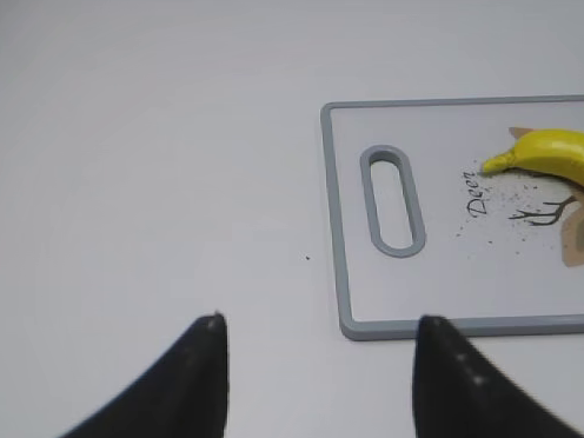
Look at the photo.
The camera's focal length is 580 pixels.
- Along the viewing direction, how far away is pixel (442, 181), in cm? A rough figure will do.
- 45 centimeters
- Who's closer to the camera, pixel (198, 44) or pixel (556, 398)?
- Pixel (556, 398)
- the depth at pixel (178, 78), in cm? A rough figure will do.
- 55 centimeters
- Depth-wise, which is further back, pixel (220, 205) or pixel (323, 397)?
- Pixel (220, 205)
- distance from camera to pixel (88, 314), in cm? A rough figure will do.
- 39 centimeters
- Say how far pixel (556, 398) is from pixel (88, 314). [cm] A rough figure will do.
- 30 centimeters
